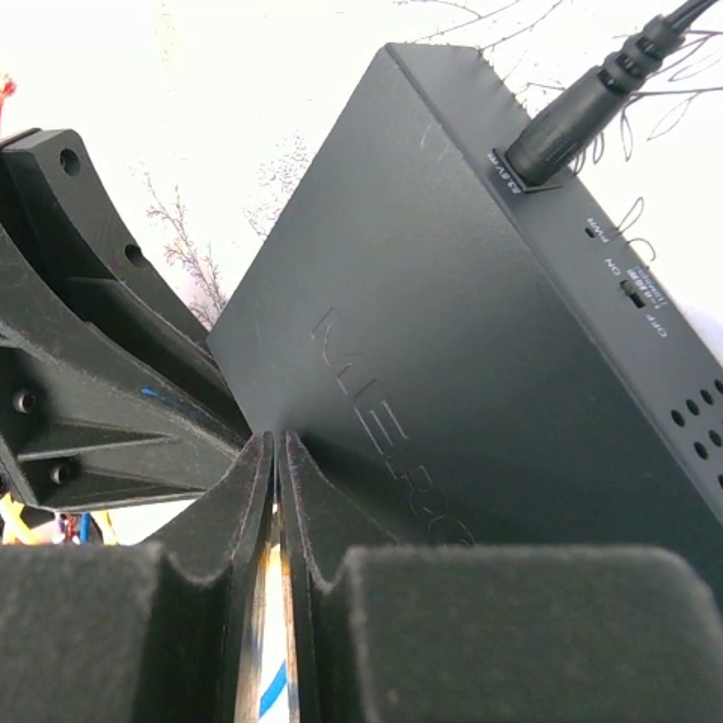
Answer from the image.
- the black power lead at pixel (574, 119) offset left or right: Right: 4.2 cm.
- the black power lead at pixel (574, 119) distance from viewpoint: 8.1 cm.
